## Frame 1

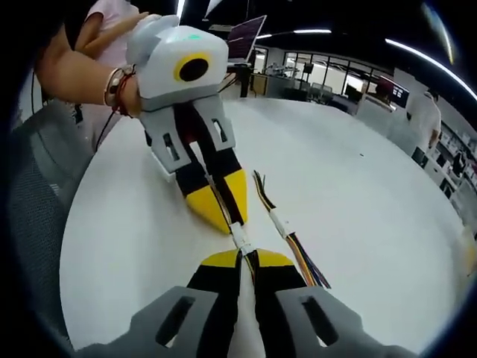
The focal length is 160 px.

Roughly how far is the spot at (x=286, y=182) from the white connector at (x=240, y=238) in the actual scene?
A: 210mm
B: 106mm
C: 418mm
B
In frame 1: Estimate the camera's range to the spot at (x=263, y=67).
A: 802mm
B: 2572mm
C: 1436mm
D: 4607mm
D
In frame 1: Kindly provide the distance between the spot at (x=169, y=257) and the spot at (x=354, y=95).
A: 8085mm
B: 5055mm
B
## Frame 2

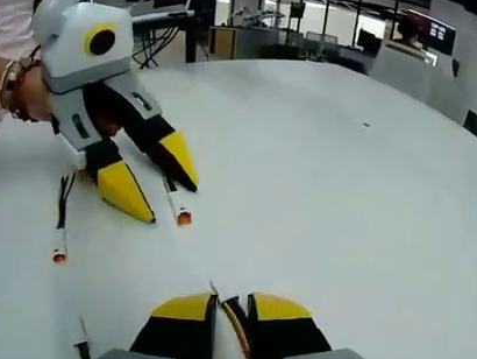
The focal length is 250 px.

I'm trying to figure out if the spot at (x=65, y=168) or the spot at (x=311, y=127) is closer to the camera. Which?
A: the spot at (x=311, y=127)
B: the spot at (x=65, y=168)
B
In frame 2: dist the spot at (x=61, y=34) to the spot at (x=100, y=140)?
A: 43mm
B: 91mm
B
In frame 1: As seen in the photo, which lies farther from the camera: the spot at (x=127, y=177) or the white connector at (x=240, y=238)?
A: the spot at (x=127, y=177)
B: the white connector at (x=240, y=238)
A
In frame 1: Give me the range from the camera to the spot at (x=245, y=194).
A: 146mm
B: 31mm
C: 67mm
A
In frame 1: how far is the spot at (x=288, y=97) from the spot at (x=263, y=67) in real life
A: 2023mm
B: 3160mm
A
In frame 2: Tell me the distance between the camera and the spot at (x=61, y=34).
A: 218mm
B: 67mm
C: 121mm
C
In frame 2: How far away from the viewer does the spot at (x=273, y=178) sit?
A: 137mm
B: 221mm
B
